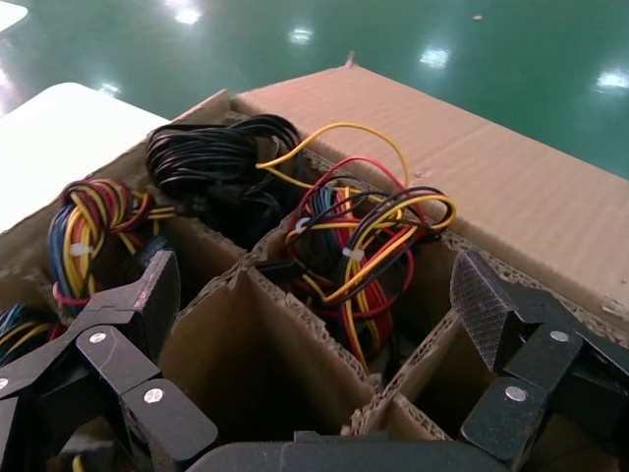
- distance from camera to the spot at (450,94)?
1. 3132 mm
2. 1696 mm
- 2.
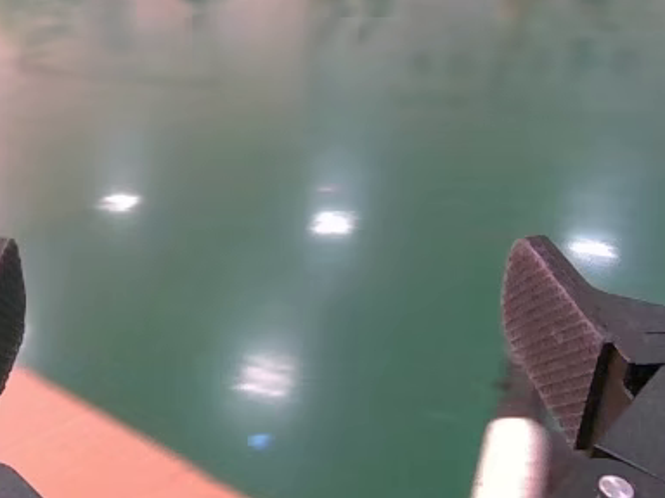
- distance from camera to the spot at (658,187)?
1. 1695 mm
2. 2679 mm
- 2.
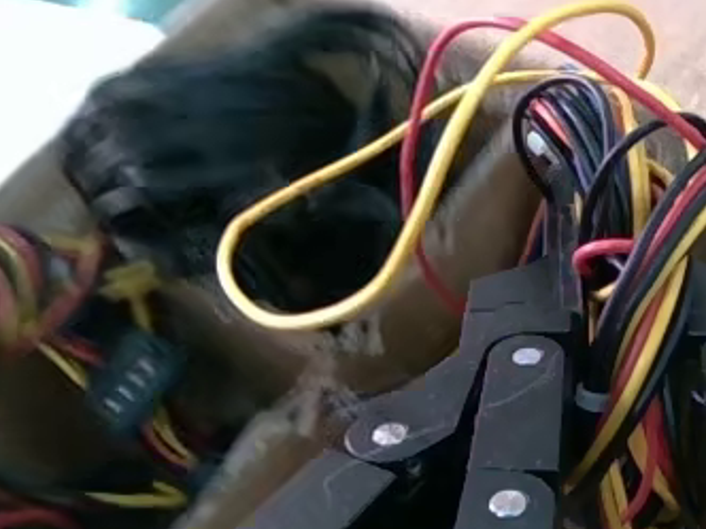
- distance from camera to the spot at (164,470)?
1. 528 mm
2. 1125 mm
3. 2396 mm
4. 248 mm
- 4.
